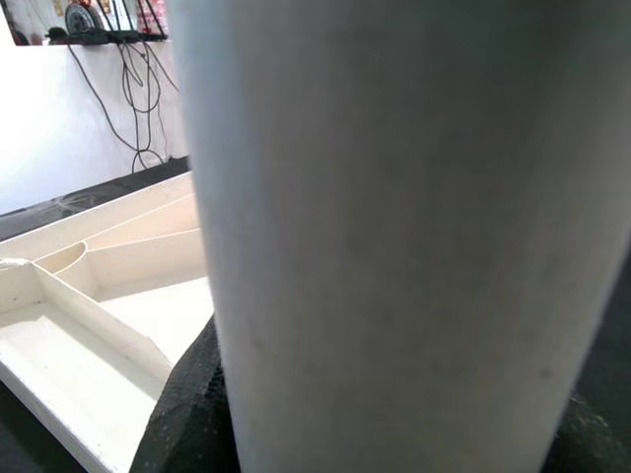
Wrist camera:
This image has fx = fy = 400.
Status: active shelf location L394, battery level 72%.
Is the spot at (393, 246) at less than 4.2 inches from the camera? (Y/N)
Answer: Y
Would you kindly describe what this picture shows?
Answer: A blurry, pale grey object fills much of the view close to the camera, with a white divided tray on a dark surface to the left and dark cables hanging against a white wall behind it.
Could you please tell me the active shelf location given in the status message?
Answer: L394
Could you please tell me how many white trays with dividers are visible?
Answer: There is one white tray with dividers.
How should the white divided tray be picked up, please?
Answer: Grip it gently by its rim.
